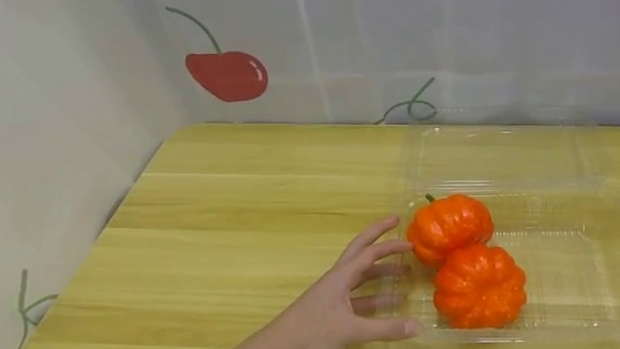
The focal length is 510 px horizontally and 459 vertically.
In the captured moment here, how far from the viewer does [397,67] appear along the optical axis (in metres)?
0.610

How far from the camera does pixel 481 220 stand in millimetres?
444

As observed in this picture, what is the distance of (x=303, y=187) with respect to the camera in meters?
0.627

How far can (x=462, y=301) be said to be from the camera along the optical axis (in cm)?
40.6

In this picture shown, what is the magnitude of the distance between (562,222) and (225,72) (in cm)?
44.9

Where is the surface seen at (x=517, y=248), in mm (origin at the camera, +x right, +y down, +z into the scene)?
(203, 83, 480)

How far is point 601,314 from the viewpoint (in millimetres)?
411

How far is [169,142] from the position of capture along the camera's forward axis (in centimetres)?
73.2

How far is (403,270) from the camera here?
47.3 centimetres

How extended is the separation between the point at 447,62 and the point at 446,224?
0.830ft

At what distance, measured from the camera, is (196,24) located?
0.626 metres

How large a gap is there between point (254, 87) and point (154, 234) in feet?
0.741

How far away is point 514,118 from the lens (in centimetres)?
61.3

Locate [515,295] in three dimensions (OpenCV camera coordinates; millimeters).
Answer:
(168, 113, 402)

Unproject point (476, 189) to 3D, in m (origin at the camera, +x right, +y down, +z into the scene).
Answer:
(0.182, 0.020, 0.547)

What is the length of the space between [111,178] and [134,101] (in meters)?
0.103

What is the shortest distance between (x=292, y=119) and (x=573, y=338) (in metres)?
0.459
